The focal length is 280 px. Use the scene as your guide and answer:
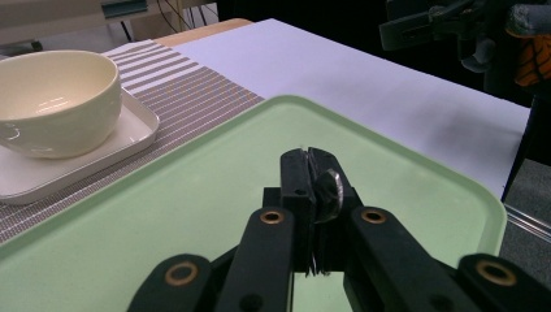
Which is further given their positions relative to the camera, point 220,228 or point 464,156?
point 464,156

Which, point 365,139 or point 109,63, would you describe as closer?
point 109,63

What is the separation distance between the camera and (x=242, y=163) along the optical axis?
0.918 feet

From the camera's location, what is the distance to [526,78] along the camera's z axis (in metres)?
0.251

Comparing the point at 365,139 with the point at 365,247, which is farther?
the point at 365,139

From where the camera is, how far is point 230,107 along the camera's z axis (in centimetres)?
35.7

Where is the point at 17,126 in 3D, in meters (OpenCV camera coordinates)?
(-0.192, -0.022, 0.208)

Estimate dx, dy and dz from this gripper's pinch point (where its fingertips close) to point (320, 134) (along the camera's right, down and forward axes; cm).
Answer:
(4.1, -3.2, 21.2)

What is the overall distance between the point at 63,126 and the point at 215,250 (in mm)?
157

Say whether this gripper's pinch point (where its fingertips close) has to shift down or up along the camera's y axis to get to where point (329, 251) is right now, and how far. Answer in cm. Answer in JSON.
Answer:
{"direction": "down", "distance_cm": 2.0}

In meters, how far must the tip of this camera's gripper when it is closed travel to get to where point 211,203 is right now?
0.148

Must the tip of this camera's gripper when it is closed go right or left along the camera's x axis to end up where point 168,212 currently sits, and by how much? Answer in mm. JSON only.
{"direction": "left", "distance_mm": 98}

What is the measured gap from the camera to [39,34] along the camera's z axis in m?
1.151

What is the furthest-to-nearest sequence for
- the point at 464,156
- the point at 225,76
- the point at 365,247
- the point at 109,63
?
the point at 225,76, the point at 464,156, the point at 109,63, the point at 365,247

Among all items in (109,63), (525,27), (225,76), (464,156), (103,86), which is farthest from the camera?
(225,76)

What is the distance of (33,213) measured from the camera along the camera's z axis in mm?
224

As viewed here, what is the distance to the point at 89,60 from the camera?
0.950 feet

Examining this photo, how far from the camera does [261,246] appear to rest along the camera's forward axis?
0.061m

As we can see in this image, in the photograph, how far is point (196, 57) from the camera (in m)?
0.450

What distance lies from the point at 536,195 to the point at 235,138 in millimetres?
1416

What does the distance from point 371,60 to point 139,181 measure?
0.429 meters

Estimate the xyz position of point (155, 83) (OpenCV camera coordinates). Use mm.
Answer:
(-165, -99, 383)

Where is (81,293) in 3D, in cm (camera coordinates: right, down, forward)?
(-12.7, 8.9, 18.2)

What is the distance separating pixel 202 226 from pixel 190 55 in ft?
1.080

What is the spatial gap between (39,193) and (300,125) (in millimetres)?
255

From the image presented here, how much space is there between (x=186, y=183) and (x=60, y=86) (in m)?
0.178

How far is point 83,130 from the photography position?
9.48 inches
